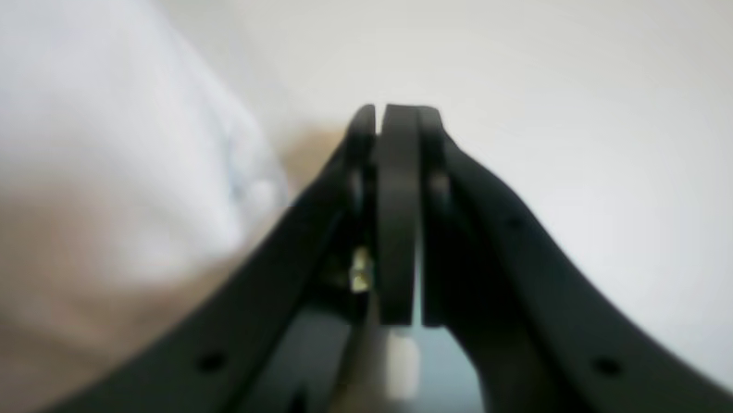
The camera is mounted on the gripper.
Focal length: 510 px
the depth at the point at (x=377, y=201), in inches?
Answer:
3.7 inches
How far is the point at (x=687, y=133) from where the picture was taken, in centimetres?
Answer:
13.2 centimetres
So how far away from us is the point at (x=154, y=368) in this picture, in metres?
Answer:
0.058 metres
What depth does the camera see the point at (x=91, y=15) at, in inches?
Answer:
5.2 inches
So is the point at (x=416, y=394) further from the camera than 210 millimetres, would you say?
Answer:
no
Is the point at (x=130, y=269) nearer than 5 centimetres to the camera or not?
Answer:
no
